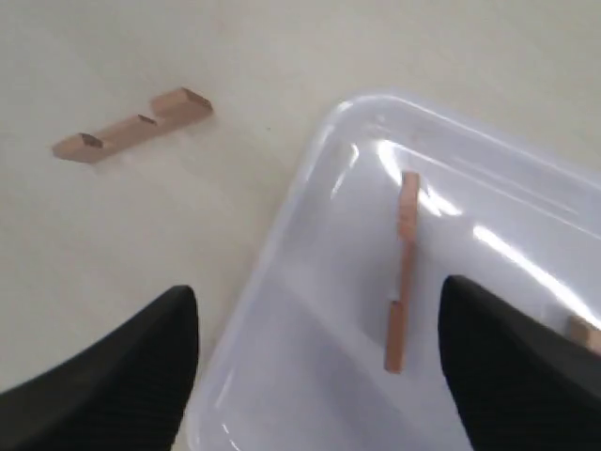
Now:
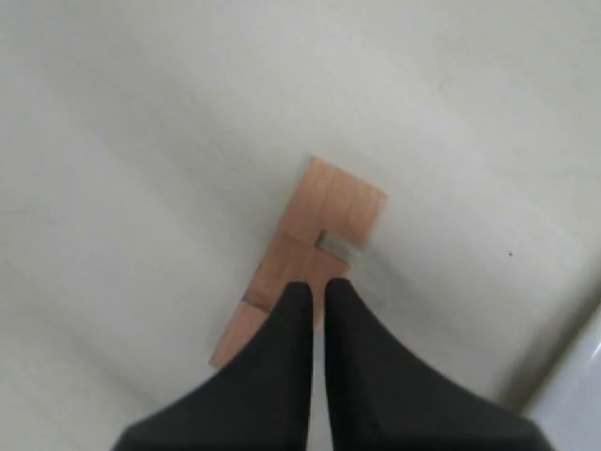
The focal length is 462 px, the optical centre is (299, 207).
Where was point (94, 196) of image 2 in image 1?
[46, 121]
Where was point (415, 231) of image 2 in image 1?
[224, 124]
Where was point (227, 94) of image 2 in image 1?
[119, 52]
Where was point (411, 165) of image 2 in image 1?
[220, 84]
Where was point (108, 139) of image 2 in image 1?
[55, 86]
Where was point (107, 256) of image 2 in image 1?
[52, 157]
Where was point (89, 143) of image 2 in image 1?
[45, 89]
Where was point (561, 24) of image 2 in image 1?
out of view
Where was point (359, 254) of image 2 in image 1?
[193, 141]
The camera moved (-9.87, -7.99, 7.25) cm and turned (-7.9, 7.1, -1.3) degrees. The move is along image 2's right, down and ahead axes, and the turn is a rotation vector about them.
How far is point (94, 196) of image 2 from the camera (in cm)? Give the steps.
In image 1: (46, 121)
Lens distortion: small
Without the rotation = (46, 121) rotated by (7.9, -7.1, 1.3) degrees = (-43, 35)
Disparity in y = 35 - 196 = -161 px
Pixels from centre = 35 - 207 = -172 px
Depth = (focal length · move down - pixels from centre · move ahead) / disparity = (462 · (-7.99) - (-172) · 7.25) / (-161) = (-3691.38 - (-1247)) / (-161) = -2444.38 / (-161) = 15.2 cm
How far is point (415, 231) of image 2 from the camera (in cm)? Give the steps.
In image 1: (224, 124)
Lens distortion: small
Without the rotation = (224, 124) rotated by (7.9, -7.1, 1.3) degrees = (163, 50)
Disparity in x = 163 - 415 = -252 px
Pixels from centre = 163 - 299 = -136 px
Depth = (focal length · move right - pixels from centre · move ahead) / disparity = (462 · (-9.87) - (-136) · 7.25) / (-252) = (-4559.94 - (-986)) / (-252) = -3573.94 / (-252) = 14.2 cm
